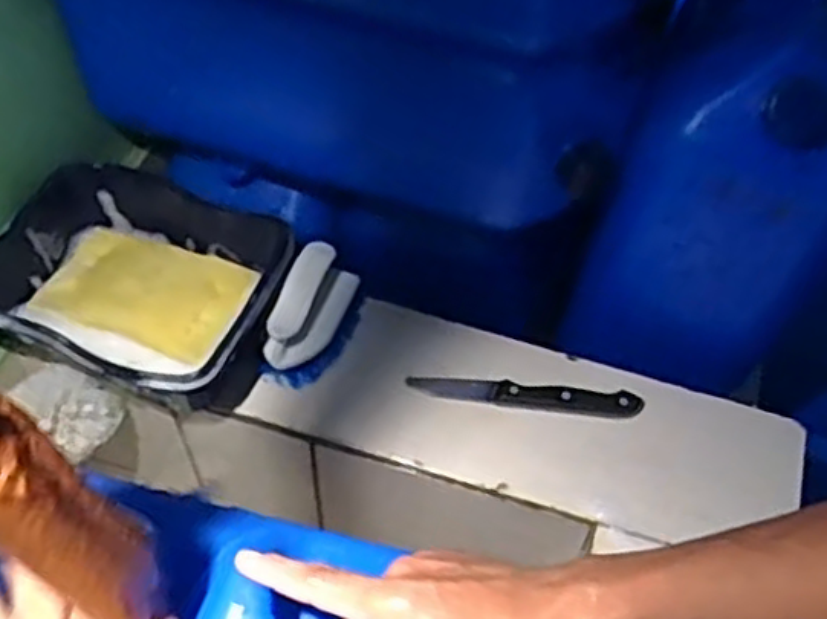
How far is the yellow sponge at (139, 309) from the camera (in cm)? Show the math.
Opposite edges: (18, 314), (260, 274)
Physical size parallel to the image plane ≈ 18.8 cm
Size in pixels = √((260 − 18)² + (314 − 274)²) = 245 px
Focal length ≈ 920 px
Distance from the camera = focal length × physical size / size in pixels = 920 × 18.8 / 245 = 70.6 cm
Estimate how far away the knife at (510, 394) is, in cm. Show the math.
Opposite edges: (406, 384), (645, 405)
Physical size parallel to the image plane ≈ 18.5 cm
Size in pixels = √((645 − 406)² + (405 − 384)²) = 240 px
Distance from the camera = focal length × physical size / size in pixels = 920 × 18.5 / 240 = 70.9 cm
